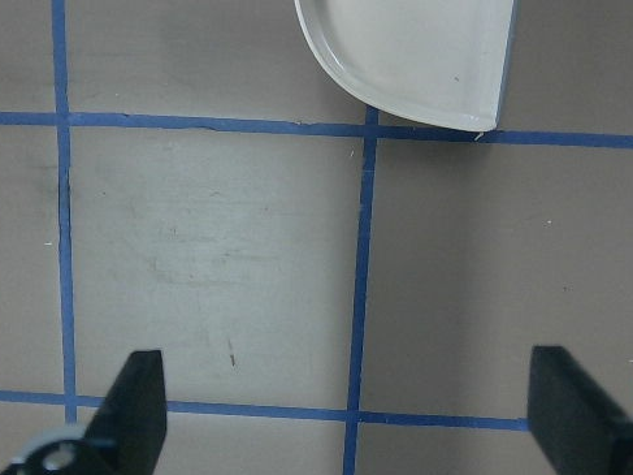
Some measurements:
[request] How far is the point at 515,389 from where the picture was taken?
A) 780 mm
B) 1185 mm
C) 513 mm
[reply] C
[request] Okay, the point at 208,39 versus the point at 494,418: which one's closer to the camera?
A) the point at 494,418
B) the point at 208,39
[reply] B
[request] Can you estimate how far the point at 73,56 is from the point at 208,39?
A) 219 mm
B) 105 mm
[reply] B
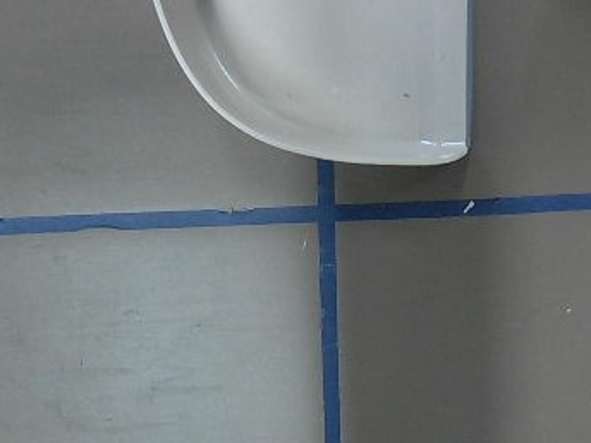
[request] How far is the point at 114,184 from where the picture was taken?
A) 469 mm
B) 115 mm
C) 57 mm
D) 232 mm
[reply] A
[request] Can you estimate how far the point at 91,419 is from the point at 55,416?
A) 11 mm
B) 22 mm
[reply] B
